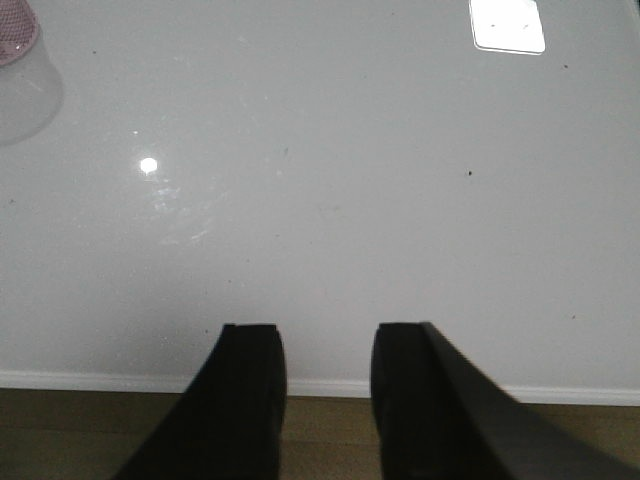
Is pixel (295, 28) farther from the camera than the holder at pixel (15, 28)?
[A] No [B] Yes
[B]
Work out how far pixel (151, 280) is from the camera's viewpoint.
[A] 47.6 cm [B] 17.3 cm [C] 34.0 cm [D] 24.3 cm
[C]
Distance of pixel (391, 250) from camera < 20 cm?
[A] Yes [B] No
[B]
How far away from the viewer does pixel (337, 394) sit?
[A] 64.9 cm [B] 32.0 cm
[B]
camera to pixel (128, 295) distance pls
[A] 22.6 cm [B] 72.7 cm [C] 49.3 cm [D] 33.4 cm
[D]
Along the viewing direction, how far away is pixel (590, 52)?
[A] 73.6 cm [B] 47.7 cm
[B]
